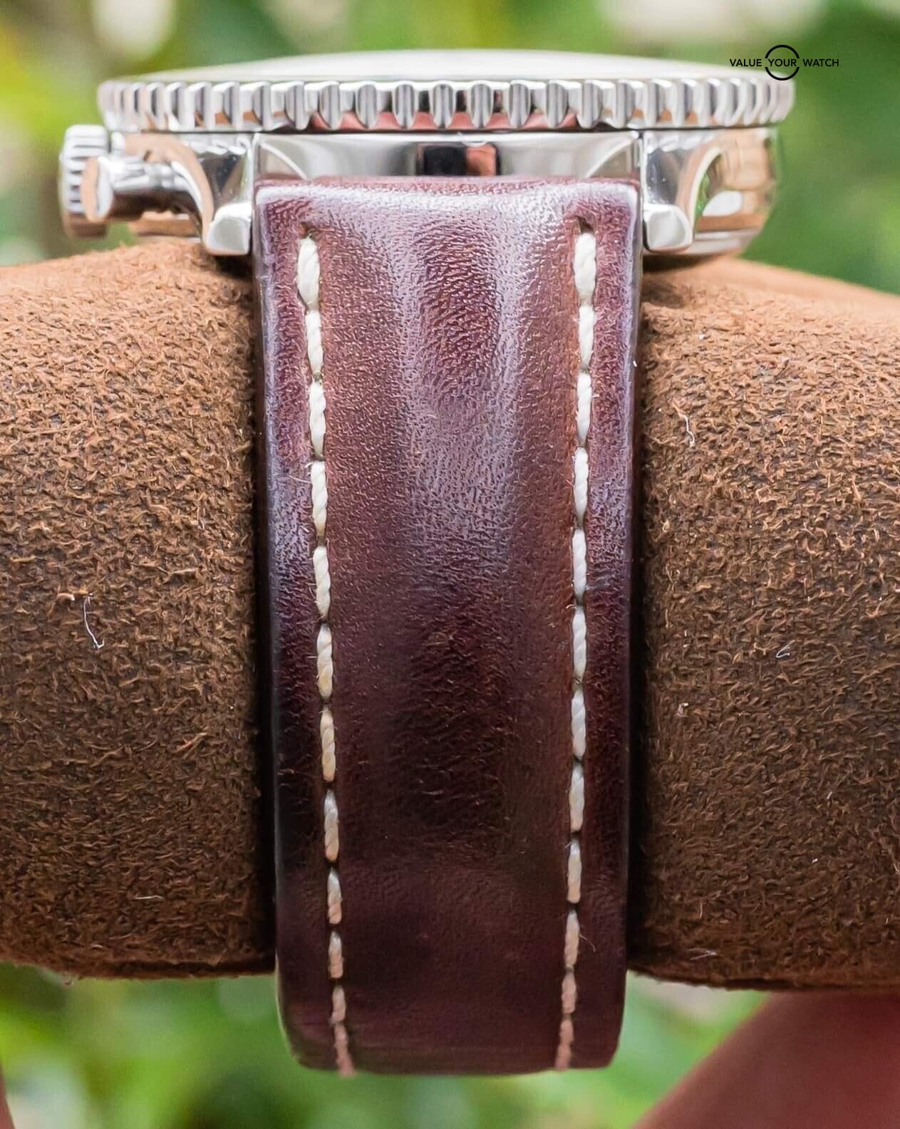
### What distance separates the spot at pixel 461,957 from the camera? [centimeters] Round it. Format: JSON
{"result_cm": 10}

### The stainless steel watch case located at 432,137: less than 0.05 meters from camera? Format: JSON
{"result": false}

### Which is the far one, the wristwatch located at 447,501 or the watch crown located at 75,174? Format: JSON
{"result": "watch crown"}

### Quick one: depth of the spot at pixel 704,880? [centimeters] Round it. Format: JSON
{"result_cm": 10}

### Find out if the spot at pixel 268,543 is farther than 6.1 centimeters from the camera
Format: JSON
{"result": true}

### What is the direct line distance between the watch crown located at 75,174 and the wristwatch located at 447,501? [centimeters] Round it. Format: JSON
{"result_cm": 4}

